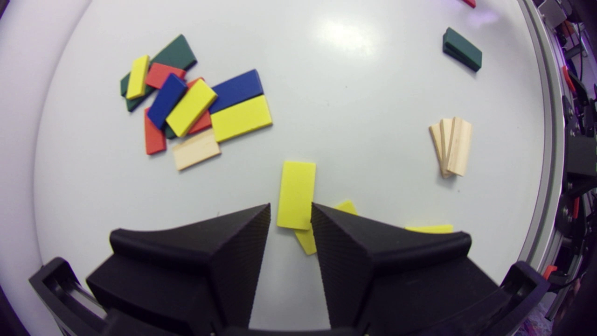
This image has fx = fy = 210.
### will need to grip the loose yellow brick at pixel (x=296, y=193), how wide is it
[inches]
0.8 in, roughly.

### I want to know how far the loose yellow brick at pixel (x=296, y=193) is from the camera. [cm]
Looks like 13.2 cm.

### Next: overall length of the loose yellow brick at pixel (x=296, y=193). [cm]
That's around 4.2 cm.

